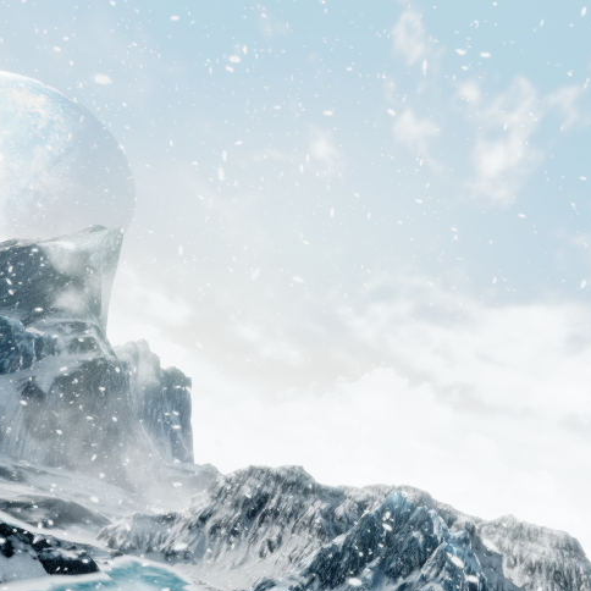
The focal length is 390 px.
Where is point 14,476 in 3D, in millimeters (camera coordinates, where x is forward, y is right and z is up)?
(21789, -15400, -10136)

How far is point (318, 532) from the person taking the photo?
16689mm

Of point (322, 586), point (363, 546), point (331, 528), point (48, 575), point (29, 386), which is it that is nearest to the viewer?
point (48, 575)

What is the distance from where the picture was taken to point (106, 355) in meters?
43.4

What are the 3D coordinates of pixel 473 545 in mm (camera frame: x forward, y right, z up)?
(15739, 7879, -11086)

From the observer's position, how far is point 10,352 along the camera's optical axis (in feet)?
114

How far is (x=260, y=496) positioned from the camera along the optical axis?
731 inches

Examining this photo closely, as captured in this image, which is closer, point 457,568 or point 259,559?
point 457,568

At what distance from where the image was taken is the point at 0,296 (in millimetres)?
48091

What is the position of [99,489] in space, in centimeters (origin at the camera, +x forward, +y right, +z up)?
(2689, -1347, -1357)

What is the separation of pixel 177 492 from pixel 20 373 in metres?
19.8

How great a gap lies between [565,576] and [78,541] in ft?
59.7

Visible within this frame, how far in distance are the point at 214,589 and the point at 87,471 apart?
24061 millimetres

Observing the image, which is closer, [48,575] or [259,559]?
[48,575]

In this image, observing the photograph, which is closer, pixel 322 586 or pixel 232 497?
pixel 322 586

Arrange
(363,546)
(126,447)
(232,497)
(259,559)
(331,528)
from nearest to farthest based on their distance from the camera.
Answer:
1. (363,546)
2. (259,559)
3. (331,528)
4. (232,497)
5. (126,447)

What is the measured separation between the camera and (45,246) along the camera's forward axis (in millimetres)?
57515

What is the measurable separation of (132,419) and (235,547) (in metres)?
27.9

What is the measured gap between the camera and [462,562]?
1315cm

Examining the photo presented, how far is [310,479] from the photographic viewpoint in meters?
19.8

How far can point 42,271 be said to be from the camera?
178 ft

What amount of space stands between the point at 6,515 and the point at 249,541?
9.41 metres

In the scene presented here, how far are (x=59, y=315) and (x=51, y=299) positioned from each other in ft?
15.9
